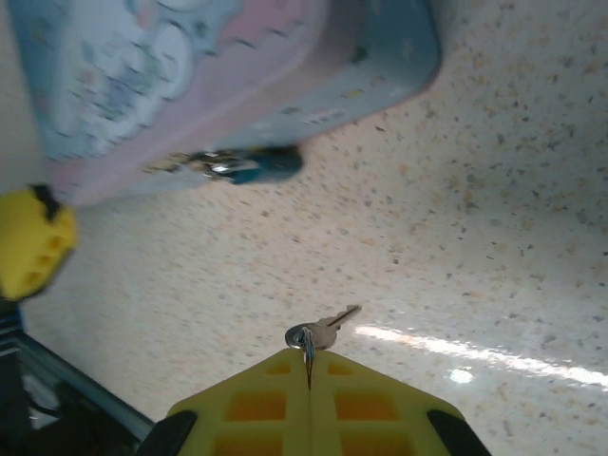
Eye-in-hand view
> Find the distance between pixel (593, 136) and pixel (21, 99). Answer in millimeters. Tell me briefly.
Pixel (21, 99) lies at a distance from pixel (593, 136) of about 520 mm.
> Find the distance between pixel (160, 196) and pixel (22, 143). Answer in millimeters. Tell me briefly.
Pixel (22, 143) lies at a distance from pixel (160, 196) of about 302 mm.
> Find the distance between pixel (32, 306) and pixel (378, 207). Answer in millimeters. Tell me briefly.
Pixel (378, 207) lies at a distance from pixel (32, 306) of about 584 mm.
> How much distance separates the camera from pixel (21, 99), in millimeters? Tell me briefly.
Pixel (21, 99) sits 413 mm from the camera.
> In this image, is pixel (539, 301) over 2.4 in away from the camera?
Yes
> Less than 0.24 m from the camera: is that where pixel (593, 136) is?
Yes
